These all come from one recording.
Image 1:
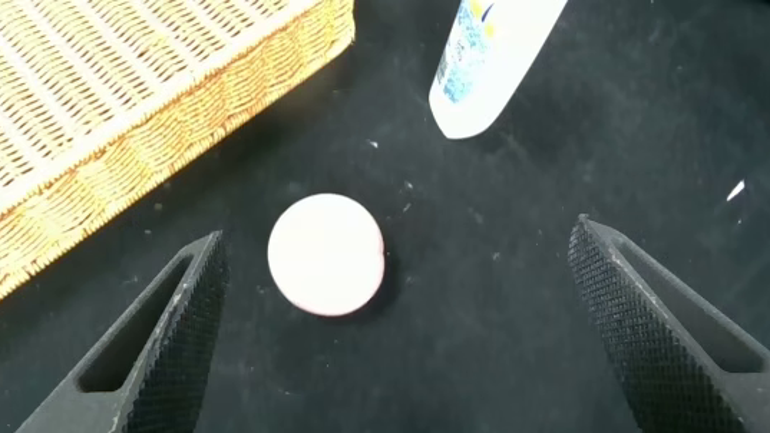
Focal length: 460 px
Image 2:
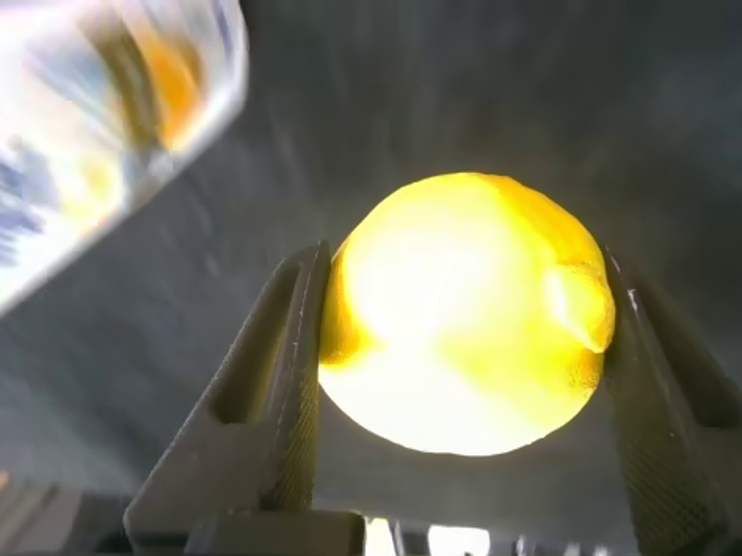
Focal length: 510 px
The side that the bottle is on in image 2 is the left.
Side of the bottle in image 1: right.
